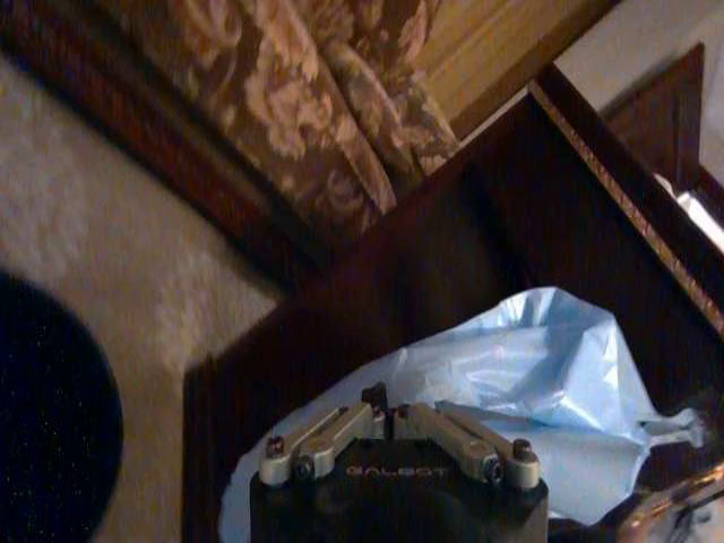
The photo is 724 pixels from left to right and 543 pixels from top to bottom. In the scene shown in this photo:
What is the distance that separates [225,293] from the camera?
1007mm

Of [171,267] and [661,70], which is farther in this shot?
[661,70]

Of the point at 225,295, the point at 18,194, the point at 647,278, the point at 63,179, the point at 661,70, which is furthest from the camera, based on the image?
the point at 661,70

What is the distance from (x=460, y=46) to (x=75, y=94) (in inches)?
107.15

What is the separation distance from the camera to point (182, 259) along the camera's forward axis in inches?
36.22

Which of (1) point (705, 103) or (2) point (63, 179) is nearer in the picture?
(2) point (63, 179)

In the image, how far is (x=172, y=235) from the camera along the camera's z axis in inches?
36.25

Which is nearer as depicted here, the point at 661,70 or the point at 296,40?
the point at 296,40

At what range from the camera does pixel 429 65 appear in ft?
9.455

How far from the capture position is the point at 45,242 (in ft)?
2.141

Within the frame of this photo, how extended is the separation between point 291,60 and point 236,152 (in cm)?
22.2

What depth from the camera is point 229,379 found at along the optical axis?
73.3 cm

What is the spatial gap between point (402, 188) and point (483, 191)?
2.241ft

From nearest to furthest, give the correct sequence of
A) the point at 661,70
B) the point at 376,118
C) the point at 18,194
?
the point at 18,194 → the point at 376,118 → the point at 661,70

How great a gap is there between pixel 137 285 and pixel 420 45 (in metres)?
1.367

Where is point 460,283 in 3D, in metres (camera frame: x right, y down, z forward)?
(0.153, 0.009, 0.589)

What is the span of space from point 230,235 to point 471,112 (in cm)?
272.9

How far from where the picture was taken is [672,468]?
0.377 meters

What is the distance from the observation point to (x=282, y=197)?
3.002 ft

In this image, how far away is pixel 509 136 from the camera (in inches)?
23.46

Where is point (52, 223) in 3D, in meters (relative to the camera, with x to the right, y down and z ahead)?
(-0.577, -0.073, 0.675)

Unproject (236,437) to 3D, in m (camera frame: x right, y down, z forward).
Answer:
(-0.238, 0.224, 0.680)

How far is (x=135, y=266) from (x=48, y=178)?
7.46 inches
